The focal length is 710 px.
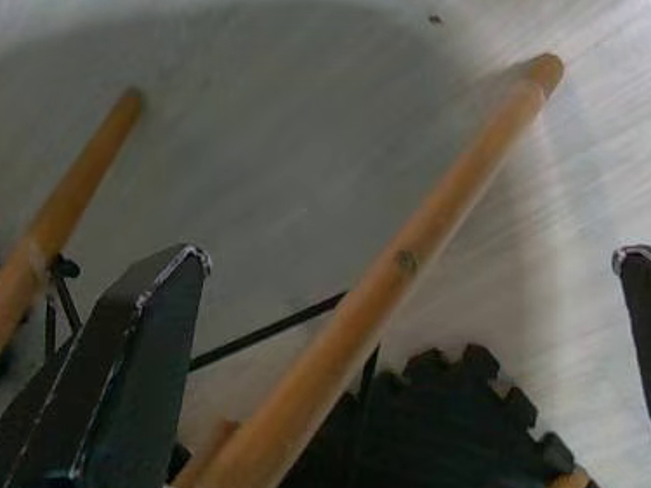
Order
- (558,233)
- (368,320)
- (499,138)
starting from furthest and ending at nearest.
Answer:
(558,233), (499,138), (368,320)

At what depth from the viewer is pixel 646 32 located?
1.439ft

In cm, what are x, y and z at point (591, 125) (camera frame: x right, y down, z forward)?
(18.5, -8.2, 47.8)

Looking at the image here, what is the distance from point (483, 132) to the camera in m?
0.414

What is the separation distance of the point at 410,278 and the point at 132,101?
0.386 m

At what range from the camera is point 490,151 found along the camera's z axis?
0.405m

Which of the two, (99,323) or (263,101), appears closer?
(99,323)

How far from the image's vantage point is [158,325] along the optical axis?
0.092 meters

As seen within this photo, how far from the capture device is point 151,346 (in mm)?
88

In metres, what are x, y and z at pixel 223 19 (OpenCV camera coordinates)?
(-0.084, -0.184, 0.571)

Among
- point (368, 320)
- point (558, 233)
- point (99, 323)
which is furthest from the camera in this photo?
point (558, 233)

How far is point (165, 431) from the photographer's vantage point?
0.307 feet

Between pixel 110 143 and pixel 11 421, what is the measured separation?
0.576 m

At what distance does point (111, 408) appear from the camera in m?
0.077

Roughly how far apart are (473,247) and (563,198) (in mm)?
84

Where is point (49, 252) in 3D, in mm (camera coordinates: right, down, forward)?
(-208, 5, 551)

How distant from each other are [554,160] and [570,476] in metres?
0.287

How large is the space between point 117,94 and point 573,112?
41.3 cm

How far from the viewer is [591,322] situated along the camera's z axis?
544 mm

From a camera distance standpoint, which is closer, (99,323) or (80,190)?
(99,323)

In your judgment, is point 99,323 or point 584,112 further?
point 584,112

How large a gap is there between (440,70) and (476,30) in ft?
0.132

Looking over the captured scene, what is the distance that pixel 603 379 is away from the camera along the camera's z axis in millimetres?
564
